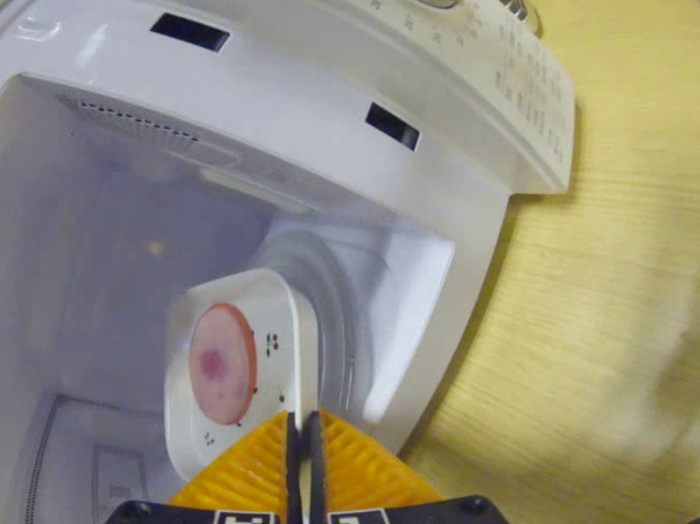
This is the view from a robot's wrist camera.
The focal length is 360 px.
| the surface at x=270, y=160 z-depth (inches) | 4 |
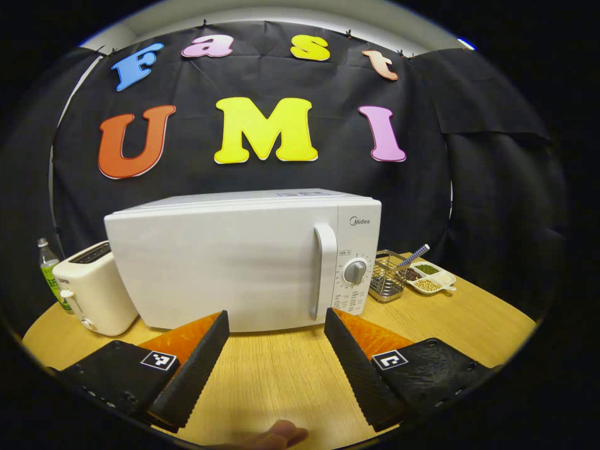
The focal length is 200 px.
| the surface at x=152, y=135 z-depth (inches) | 18 |
